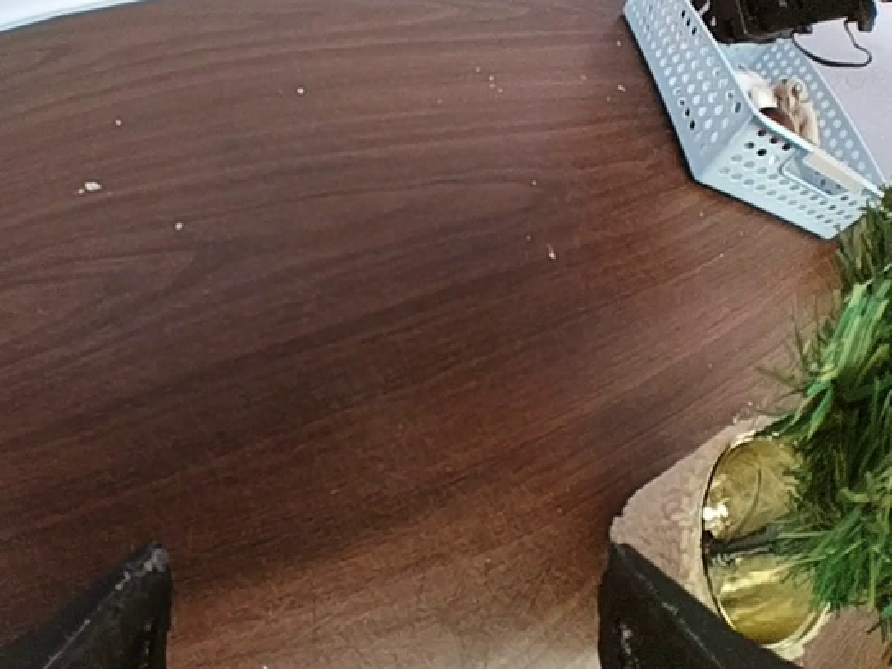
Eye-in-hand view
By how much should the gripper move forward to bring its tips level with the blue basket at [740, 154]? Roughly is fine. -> 29 cm
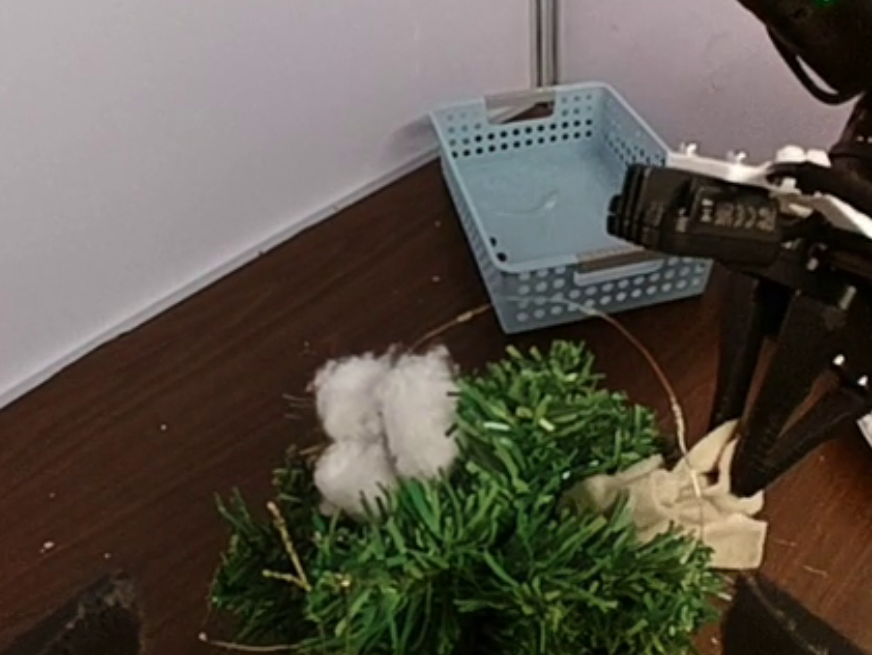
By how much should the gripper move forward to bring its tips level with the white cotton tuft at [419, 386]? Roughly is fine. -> 12 cm
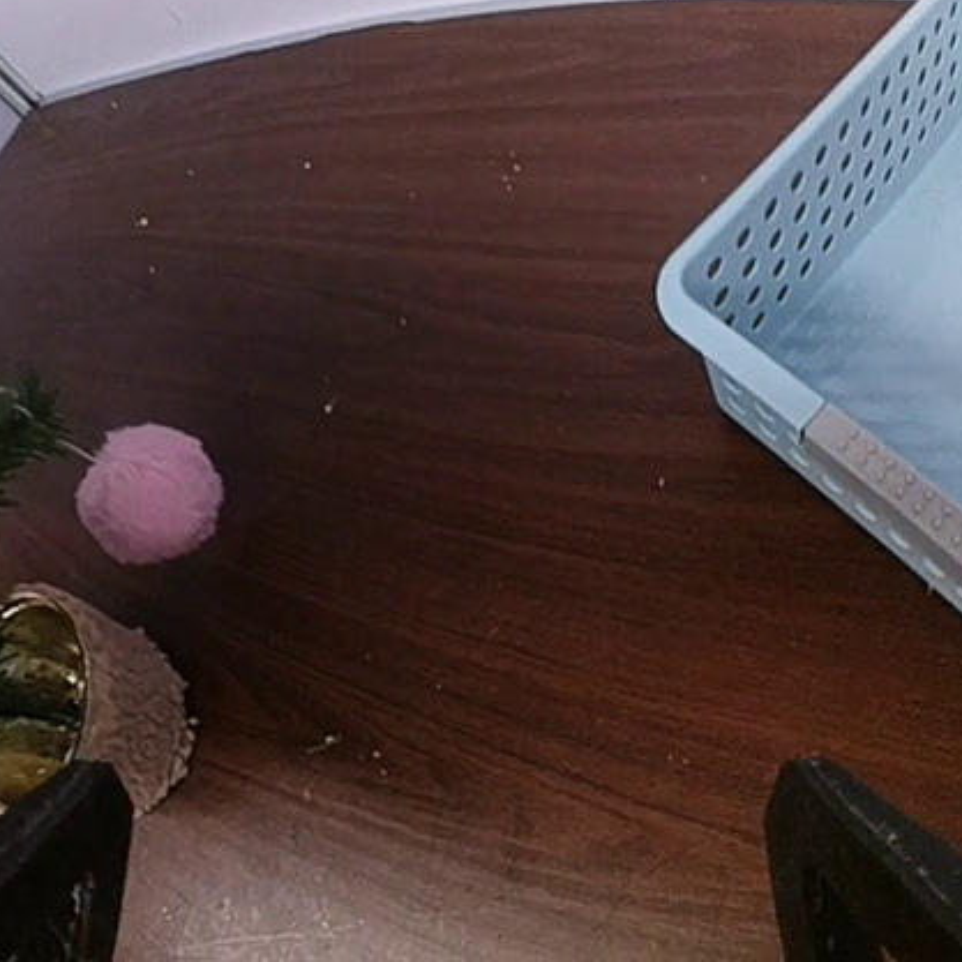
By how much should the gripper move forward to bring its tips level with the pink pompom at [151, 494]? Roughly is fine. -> 20 cm
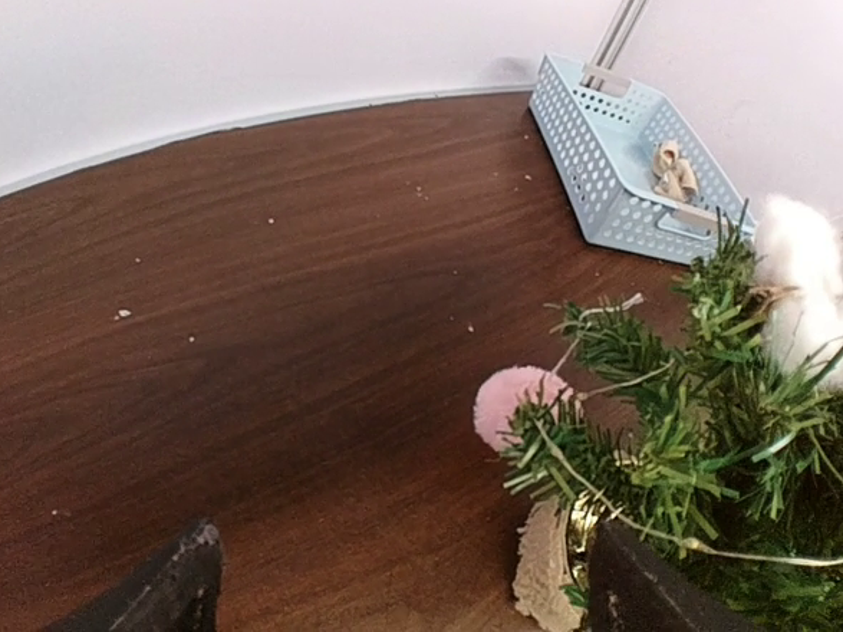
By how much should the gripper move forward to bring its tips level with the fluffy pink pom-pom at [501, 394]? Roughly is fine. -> 21 cm
